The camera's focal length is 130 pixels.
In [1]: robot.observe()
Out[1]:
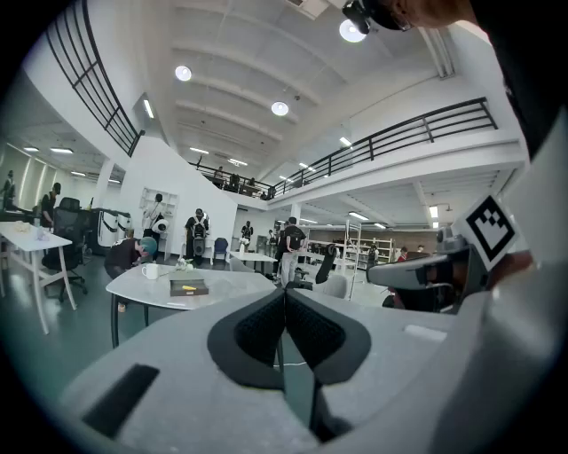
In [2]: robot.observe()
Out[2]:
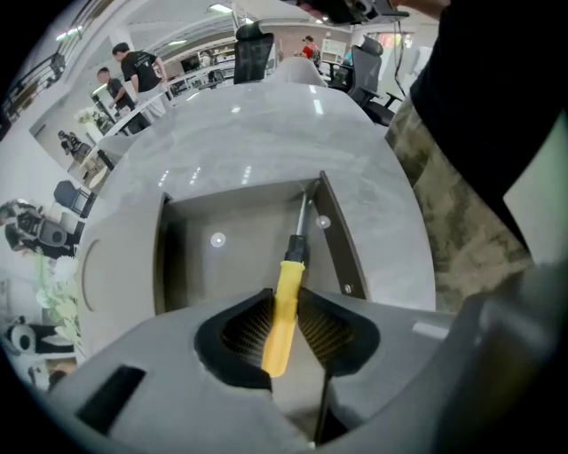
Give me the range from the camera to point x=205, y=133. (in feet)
0.7
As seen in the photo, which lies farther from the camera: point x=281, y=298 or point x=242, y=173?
point x=242, y=173
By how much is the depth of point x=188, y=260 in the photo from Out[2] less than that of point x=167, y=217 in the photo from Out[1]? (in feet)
10.3
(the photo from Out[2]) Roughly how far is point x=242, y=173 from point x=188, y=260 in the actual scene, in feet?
0.4
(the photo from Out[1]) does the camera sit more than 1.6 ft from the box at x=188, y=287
Yes.
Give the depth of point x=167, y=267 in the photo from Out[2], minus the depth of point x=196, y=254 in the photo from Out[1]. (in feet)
-10.3
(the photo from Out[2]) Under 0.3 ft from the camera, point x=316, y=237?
No.
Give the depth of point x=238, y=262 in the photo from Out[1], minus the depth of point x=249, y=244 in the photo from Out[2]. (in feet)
5.3
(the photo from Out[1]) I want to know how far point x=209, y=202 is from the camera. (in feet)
13.4
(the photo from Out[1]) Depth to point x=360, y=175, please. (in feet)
8.9
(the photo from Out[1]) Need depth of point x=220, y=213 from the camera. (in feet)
14.1
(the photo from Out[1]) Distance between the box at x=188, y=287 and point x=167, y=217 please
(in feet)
12.6
